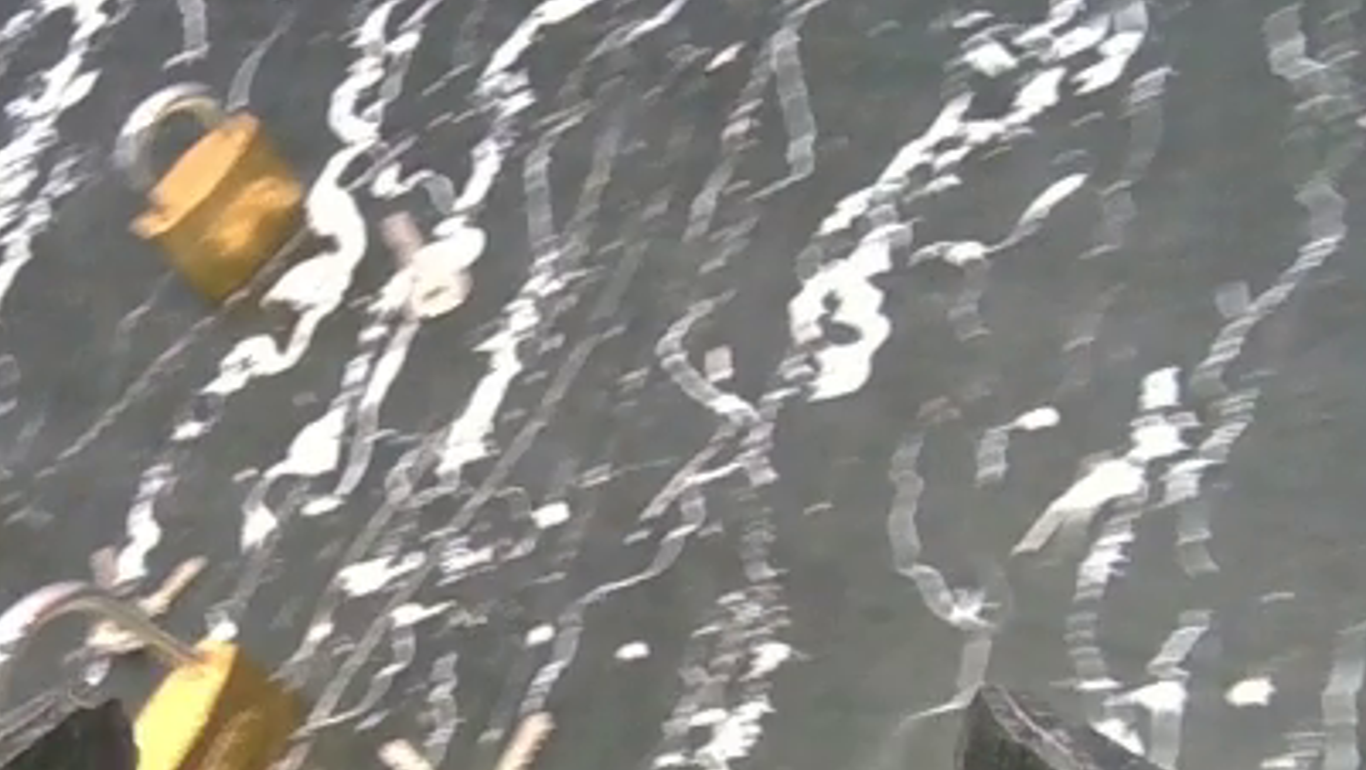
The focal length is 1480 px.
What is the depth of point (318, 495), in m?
0.44
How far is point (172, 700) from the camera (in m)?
0.37
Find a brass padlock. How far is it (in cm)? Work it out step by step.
Pixel: (226, 192)
Edge pixels: (154, 239), (260, 128)
Apparent span = √((260 − 154)² + (239 − 128)²) = 153 px
Real span ≈ 4.8 cm
Depth = focal length × real span / apparent span = 1480 × 4.8 / 153 = 46.4 cm
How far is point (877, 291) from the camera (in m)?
0.43
